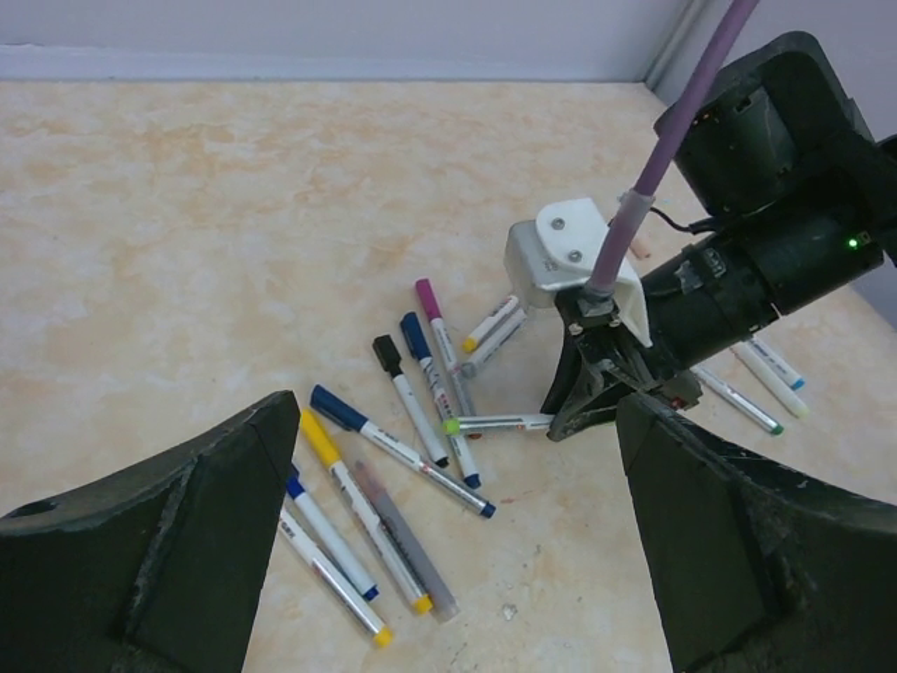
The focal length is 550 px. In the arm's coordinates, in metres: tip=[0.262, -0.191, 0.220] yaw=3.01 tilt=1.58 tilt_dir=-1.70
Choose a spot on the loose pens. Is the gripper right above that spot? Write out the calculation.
Loose pens: at (407, 456)
Where the gripper would land: (360, 600)
Error right in the image ≈ 0.019 m
Error up in the image ≈ 0.087 m
Image right, in the arm's axes = (cos(yaw), sin(yaw)) = (cos(3.01), sin(3.01)) = (-0.991, 0.131)
Image up, in the arm's axes = (-sin(yaw), cos(yaw)) = (-0.131, -0.991)
Move = error right · image right + error up · image up = 0.019 · (-0.991, 0.131) + 0.087 · (-0.131, -0.991) = (-0.030, -0.084) m
New position = tip + move = (0.262, -0.191) + (-0.030, -0.084) = (0.232, -0.275) m
Length of the move = √((-0.030)² + (-0.084)²) = 0.089 m
Lined up (within 0.02 m)? 0.089 ≥ 0.02, so no
